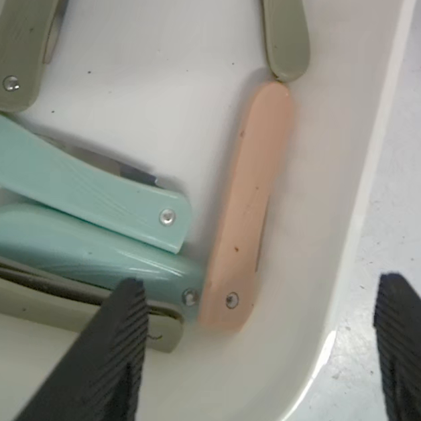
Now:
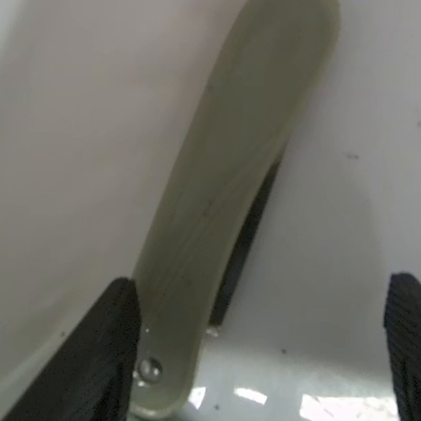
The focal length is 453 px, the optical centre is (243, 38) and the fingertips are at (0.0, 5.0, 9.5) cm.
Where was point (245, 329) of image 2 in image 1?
[65, 65]
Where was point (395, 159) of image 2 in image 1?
out of view
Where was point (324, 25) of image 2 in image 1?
out of view
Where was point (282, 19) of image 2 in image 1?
out of view
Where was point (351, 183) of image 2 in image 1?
out of view
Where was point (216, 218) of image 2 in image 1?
out of view
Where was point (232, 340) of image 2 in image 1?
[58, 72]
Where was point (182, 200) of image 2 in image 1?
out of view
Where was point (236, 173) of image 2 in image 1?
out of view
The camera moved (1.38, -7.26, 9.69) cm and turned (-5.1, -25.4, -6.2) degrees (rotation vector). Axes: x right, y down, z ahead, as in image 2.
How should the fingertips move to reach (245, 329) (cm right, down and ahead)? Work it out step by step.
Match in image 1: (65, 65)
Lens distortion: small
With the camera's turn undone = (65, 65) rotated by (5.1, 25.4, 6.2) degrees = (274, 16)
Parallax in y = 16 - 329 = -313 px
Pixels from centre = 16 - 38 = -22 px
Depth = (focal length · move down - pixels from centre · move ahead) / parallax = (453 · (-7.26) - (-22) · 9.69) / (-313) = (-3288.78 - (-213.18)) / (-313) = -3075.6 / (-313) = 9.8 cm
Right of the camera ≈ 0.0 cm
Down from the camera ≈ 5.9 cm
Offset = (right, down, depth) - fingertips = (0.0, 5.9, 9.8) - (0.0, 5.0, 9.5) = (0.0, 0.9, 0.3) cm
Between the fingers? yes
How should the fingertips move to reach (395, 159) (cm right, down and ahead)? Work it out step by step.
Match in image 1: out of view, so can't triangulate
Depth ≈ 9.9 cm
Right of the camera = (x - centre x) · depth / focal length = (395 - 243) · 9.9 / 453 = 3.3 cm
Down from the camera = (y - centre y) · depth / focal length = (159 - 38) · 9.9 / 453 = 2.6 cm
Offset = (right, down, depth) - fingertips = (3.3, 2.6, 9.9) - (0.0, 5.0, 9.5) = (3.3, -2.4, 0.4) cm
Between the fingers? no
